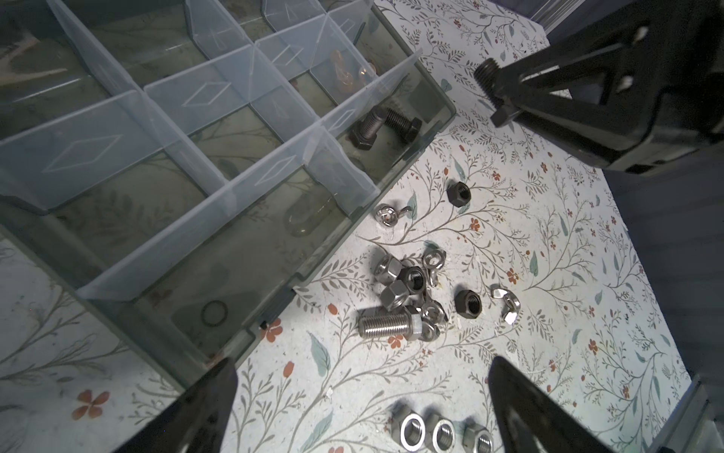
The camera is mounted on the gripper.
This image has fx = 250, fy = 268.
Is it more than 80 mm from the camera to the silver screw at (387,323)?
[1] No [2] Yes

[2]

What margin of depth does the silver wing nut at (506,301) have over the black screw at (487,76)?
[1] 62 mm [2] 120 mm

[2]

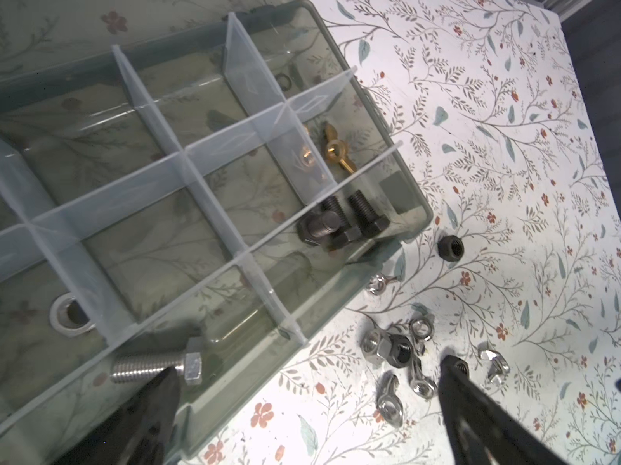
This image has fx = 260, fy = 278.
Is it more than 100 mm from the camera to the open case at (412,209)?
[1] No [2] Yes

[2]

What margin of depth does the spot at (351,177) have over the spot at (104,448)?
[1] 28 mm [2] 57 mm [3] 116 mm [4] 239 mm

[3]

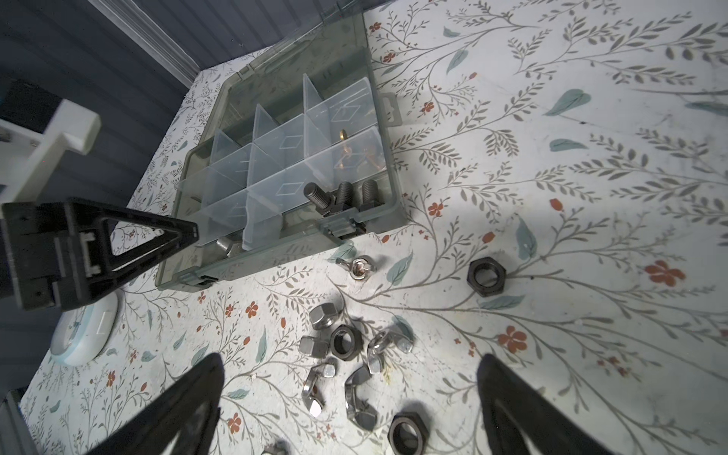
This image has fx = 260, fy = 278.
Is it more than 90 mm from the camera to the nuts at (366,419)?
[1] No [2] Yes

[2]

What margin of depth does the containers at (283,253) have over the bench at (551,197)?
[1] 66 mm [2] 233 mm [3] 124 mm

[1]

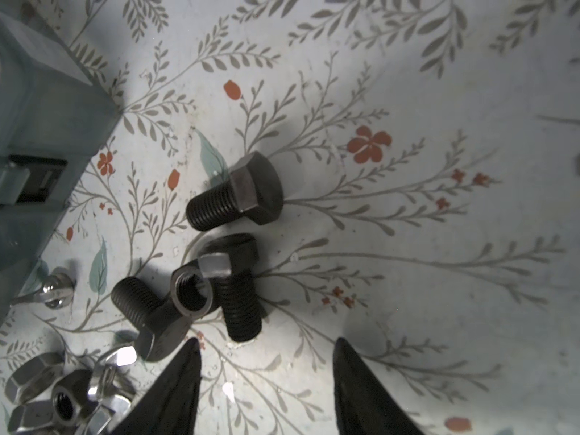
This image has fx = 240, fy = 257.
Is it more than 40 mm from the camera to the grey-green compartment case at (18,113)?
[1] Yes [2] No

[1]

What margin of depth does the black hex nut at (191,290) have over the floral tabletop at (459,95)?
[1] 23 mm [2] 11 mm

[1]

